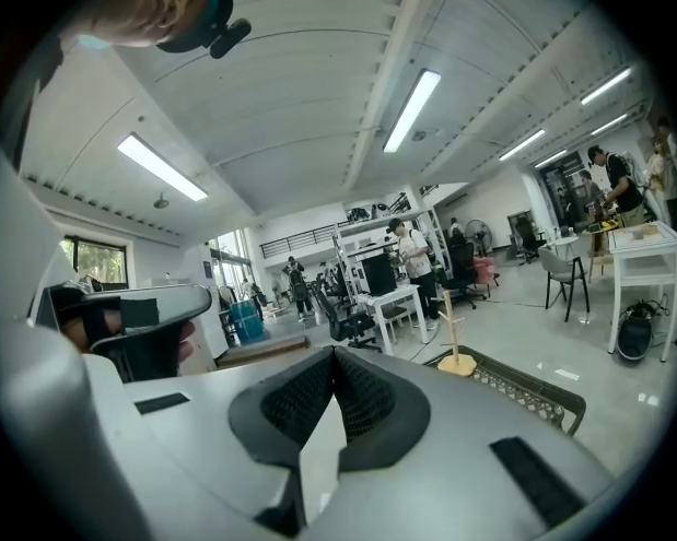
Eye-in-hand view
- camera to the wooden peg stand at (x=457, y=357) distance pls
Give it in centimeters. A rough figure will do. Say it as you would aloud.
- fifty-six centimetres
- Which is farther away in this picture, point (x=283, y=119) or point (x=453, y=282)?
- point (x=453, y=282)
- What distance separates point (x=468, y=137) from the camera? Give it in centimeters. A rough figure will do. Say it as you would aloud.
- one hundred ninety-one centimetres
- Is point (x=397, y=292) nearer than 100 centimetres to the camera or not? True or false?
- false
